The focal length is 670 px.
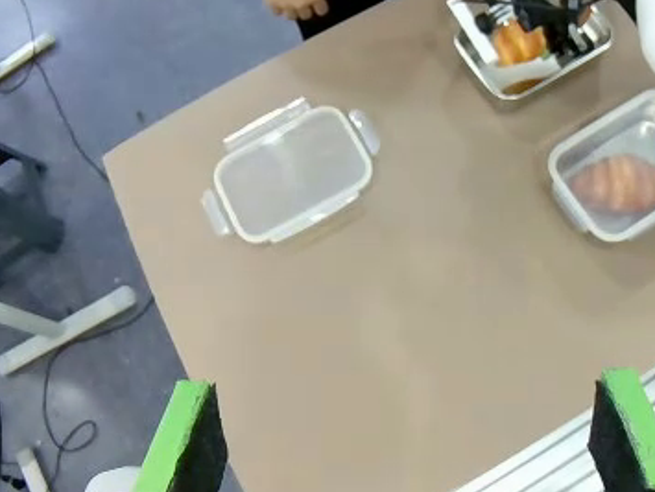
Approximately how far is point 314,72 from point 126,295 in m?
1.131

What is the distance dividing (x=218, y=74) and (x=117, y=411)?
1.030 m

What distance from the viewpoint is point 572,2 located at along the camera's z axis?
582mm

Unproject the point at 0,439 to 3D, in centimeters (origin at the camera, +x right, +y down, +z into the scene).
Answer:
(-99.1, 58.4, 180.2)

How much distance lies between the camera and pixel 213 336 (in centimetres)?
80.2

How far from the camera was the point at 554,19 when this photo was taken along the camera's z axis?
24.20 inches

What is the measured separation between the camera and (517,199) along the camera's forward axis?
776 mm

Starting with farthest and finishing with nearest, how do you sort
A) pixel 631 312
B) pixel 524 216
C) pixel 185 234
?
pixel 185 234, pixel 524 216, pixel 631 312

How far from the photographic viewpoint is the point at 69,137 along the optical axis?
6.649 feet

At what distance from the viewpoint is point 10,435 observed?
180.6cm

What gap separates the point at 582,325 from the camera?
0.722 m

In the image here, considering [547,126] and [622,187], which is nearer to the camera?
[622,187]

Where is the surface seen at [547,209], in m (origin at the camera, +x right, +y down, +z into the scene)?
(0.261, -0.043, 0.767)

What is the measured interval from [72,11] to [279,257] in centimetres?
181.6

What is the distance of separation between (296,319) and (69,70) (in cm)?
169.8

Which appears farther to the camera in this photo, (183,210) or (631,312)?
(183,210)

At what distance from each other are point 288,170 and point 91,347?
4.050ft

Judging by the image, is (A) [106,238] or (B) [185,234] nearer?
(B) [185,234]

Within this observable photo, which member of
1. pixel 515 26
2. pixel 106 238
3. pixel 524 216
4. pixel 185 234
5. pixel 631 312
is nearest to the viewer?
pixel 515 26

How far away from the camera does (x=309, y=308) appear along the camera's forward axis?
0.788m

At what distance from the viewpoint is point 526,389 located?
715 mm

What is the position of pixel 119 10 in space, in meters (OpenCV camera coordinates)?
(-0.734, -0.795, 2.136)

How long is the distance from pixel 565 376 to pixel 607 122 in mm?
301
